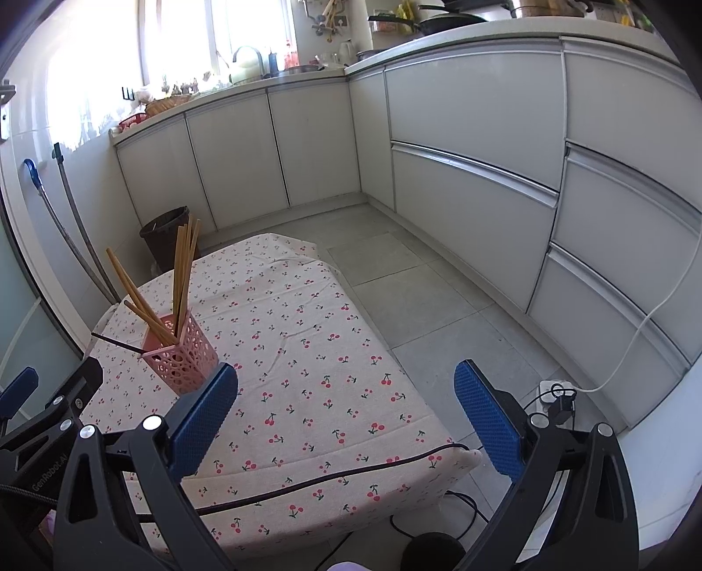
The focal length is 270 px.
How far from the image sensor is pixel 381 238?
1.154 meters

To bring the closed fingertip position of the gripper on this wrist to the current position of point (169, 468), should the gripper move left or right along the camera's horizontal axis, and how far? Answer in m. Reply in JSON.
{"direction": "left", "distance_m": 0.052}

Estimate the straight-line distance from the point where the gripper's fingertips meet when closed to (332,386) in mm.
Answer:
213

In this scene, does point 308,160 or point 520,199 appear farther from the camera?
point 308,160

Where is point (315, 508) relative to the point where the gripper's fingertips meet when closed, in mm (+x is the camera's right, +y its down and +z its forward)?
(-32, 181, 75)

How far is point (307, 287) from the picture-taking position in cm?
49.6

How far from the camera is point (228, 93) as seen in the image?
902mm

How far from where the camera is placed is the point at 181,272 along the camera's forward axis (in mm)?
302

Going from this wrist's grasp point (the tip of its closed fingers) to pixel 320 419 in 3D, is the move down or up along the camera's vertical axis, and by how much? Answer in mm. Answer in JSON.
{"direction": "down", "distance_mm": 114}

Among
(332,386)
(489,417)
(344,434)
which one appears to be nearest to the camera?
(489,417)

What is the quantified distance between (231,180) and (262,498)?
1303 mm

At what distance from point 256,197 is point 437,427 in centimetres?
130.2

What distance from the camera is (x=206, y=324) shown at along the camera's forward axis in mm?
445

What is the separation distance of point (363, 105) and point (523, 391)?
124.8 cm

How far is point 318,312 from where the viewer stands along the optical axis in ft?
1.436

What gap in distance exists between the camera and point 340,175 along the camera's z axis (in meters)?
1.347

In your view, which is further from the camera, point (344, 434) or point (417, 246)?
point (417, 246)

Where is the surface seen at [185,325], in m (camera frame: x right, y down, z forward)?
(-0.204, 0.044, 0.298)

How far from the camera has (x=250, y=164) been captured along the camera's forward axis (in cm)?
115.4

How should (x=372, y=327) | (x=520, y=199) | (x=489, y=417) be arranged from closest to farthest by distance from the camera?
(x=489, y=417)
(x=520, y=199)
(x=372, y=327)

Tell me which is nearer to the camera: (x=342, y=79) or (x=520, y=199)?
(x=520, y=199)

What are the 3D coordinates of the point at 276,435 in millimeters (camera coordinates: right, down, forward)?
(-82, 170, 277)

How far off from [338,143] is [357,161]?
14.8cm

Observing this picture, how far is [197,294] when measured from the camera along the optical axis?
0.515m

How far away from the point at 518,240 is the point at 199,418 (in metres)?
0.679

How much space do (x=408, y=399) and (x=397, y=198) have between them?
0.948 metres

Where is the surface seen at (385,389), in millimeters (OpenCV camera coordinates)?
(48, 120, 311)
